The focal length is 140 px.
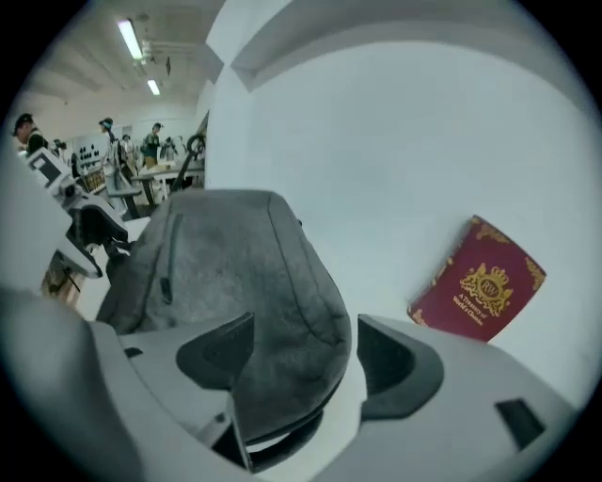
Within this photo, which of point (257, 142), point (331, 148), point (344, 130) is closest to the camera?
point (344, 130)

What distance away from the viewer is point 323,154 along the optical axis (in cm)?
36.7

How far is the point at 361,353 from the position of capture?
0.073 metres

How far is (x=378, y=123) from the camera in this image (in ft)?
0.769

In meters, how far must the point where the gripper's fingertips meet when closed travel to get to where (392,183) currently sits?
0.306

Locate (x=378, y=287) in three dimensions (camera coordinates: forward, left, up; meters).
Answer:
(0.324, -0.194, -0.111)

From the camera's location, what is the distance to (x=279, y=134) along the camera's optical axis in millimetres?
487

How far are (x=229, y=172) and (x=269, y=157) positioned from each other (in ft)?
1.477

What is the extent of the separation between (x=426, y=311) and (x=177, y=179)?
1473 mm

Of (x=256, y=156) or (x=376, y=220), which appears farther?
(x=256, y=156)

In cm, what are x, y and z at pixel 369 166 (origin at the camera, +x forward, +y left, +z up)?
(28.2, -15.4, 17.7)

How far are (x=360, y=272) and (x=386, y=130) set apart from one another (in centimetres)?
34.5

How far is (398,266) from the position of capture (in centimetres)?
28.1

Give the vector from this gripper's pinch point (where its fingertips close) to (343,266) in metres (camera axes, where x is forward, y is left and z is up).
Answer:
(0.292, -0.129, -0.014)

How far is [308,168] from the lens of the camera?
41.9cm

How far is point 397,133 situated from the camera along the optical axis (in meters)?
0.214

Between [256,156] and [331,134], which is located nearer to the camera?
[331,134]

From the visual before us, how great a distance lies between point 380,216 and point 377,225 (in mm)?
23

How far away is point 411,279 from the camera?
0.856ft

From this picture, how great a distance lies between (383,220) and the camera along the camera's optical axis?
29.0 centimetres

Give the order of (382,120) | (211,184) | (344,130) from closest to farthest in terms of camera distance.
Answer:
(382,120), (344,130), (211,184)

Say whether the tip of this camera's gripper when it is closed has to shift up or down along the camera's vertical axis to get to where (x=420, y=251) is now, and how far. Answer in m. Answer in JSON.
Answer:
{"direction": "up", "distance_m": 0.037}

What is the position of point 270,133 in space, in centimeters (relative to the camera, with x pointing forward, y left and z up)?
(53.3, 14.0, 49.4)

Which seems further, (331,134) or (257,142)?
(257,142)

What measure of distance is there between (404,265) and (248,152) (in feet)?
3.024

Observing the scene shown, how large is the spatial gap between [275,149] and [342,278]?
567 mm

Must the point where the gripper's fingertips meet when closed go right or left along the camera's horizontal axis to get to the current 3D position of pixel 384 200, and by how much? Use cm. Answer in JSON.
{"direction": "right", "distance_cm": 18.7}
